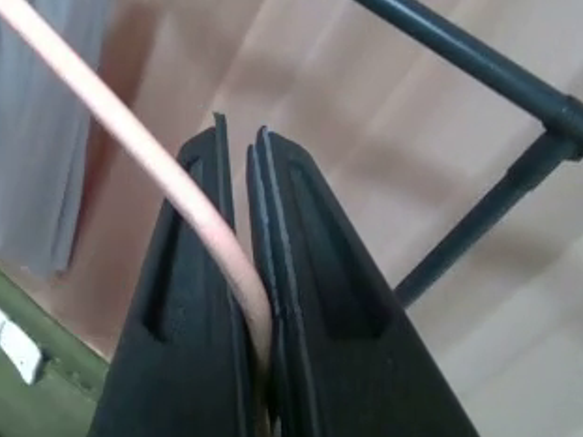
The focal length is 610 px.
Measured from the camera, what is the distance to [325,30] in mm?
676

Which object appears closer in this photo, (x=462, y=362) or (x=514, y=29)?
(x=514, y=29)

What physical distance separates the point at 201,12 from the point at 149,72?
120 mm

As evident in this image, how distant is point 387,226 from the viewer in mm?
835

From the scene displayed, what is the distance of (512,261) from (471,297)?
0.084m

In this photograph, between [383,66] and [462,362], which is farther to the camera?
[462,362]

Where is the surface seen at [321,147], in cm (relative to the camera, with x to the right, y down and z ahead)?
(3.5, -9.0, 77.7)

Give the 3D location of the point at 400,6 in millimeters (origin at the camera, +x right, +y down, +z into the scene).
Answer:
(64, -126, 369)

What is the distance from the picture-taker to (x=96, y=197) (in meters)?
0.952

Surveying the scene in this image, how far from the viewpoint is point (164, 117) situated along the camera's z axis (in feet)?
2.655

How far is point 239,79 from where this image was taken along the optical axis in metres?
0.742

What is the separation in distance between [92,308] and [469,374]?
26.65 inches

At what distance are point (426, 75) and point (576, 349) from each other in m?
0.456

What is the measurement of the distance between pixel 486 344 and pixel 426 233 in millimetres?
213

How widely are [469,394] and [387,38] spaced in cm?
59.4

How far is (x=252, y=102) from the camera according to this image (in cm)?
76.0

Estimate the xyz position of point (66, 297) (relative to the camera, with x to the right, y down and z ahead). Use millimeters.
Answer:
(-444, 157, 1162)

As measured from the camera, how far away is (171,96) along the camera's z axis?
783mm

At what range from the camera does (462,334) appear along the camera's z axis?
93.1cm

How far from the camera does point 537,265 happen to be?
822 mm
